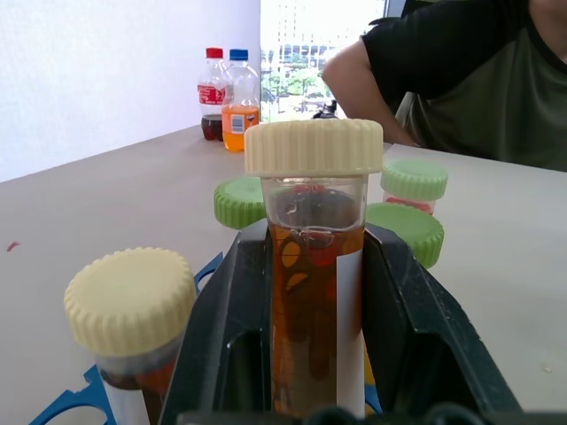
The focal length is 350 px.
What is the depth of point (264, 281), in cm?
6.7
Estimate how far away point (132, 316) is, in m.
0.093
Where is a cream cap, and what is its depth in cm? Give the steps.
Pixel: (128, 303)
Edges: (67, 316), (194, 288)
Size in the image = √((194 − 67)² + (316 − 288)²) = 130 px
Real size ≈ 3.7 cm
Depth = focal length × real size ÷ size in the image = 350 × 3.7 ÷ 130 = 10.0 cm
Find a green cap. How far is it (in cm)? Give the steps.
Pixel: (416, 227)
Edges: (380, 203), (440, 251)
Size in the image = √((440 − 380)² + (251 − 203)²) = 77 px
Real size ≈ 3.3 cm
Depth = focal length × real size ÷ size in the image = 350 × 3.3 ÷ 77 = 15.0 cm
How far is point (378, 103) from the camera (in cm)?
76.0
